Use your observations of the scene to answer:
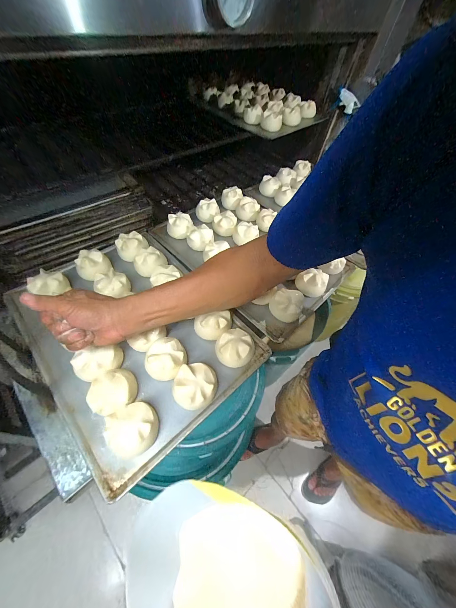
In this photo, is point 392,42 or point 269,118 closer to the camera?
point 269,118

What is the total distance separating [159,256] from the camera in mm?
528

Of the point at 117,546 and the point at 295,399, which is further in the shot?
the point at 117,546

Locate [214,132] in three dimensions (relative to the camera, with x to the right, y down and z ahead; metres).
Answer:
(-0.037, -0.459, 0.631)

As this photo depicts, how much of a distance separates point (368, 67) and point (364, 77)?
0.080 feet

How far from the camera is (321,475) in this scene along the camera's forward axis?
100.1cm

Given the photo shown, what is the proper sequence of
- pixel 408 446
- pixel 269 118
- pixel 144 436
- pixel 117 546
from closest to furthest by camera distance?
pixel 408 446 → pixel 144 436 → pixel 269 118 → pixel 117 546

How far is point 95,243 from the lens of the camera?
57.5 cm

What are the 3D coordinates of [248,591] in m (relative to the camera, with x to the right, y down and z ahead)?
(0.022, 0.307, 0.251)

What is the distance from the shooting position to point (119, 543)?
33.50 inches

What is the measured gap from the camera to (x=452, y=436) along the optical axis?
0.20 metres

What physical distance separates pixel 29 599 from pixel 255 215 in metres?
1.70

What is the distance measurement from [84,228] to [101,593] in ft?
4.92

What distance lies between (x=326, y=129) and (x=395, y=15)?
307 mm

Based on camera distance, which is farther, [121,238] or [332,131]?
[332,131]

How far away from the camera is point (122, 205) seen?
1.902 feet

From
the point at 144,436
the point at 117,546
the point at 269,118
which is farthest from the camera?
the point at 117,546

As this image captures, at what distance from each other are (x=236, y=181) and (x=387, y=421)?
939mm

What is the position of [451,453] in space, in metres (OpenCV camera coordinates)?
(0.196, 0.131, 0.206)

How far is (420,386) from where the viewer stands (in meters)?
0.21

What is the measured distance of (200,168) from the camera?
0.82 meters

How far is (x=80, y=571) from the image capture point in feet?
3.36

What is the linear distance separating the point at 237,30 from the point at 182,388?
2.102ft
